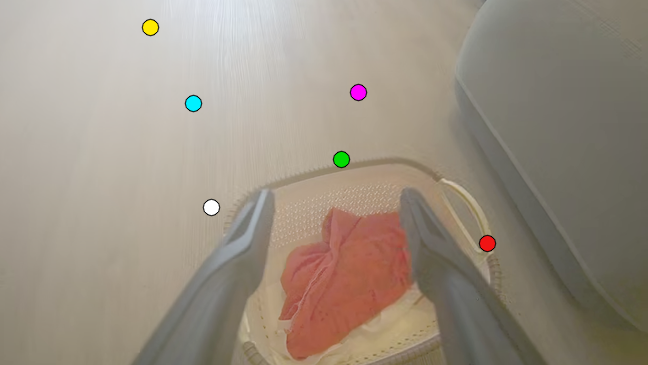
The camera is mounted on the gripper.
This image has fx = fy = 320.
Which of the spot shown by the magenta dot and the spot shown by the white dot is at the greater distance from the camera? The spot shown by the magenta dot
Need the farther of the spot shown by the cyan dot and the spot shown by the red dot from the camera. The spot shown by the cyan dot
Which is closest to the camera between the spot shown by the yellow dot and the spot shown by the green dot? The spot shown by the green dot
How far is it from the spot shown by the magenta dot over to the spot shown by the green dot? Approximately 0.214 m
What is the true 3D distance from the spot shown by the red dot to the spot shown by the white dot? Approximately 0.428 m
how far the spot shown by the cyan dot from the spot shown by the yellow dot Approximately 0.340 m
